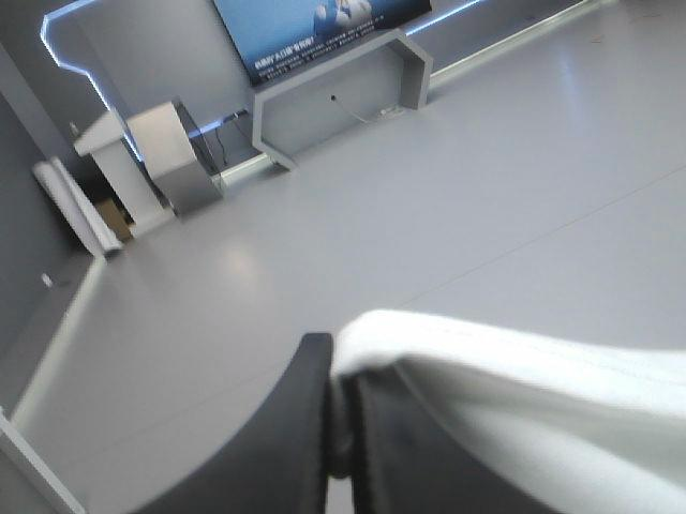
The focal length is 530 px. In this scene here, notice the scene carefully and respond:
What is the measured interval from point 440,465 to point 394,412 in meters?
0.01

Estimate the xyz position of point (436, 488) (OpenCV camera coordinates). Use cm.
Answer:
(1.2, 3.0, 6.3)

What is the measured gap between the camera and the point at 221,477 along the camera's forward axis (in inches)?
2.62

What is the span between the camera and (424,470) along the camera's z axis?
0.07 m

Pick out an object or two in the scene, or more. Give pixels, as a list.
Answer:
- T-shirt [515, 387]

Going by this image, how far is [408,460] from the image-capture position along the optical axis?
7.0cm

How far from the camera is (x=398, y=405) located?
8.5 centimetres

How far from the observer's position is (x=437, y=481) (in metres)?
0.07

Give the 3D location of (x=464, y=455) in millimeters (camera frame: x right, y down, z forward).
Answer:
(17, 30, 72)

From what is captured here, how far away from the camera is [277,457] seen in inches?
2.77

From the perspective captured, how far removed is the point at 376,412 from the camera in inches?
3.27

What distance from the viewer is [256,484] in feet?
0.21
